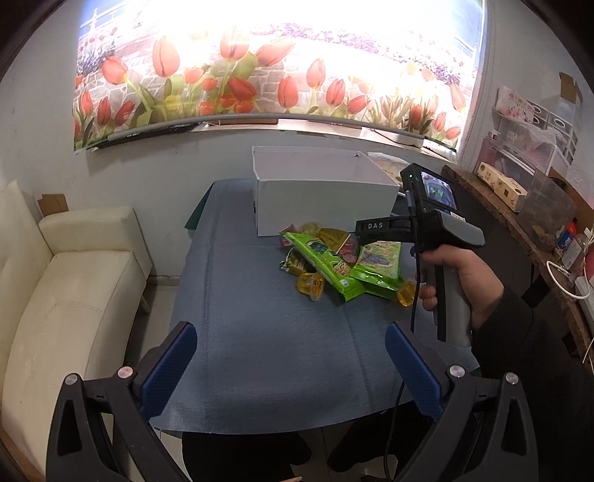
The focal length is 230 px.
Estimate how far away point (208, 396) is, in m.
0.220
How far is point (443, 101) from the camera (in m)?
0.572
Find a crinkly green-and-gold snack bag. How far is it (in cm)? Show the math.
Position in the image: (326, 261)
Endpoints: (299, 233), (358, 295)
Apparent span = √((358 - 299)² + (295 - 233)²) = 86 px
True span ≈ 13.3 cm
Distance = focal length · true span / apparent span = 230 · 13.3 / 86 = 35.6 cm
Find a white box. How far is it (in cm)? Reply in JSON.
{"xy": [333, 188], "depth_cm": 39.2}
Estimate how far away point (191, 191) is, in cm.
72.1
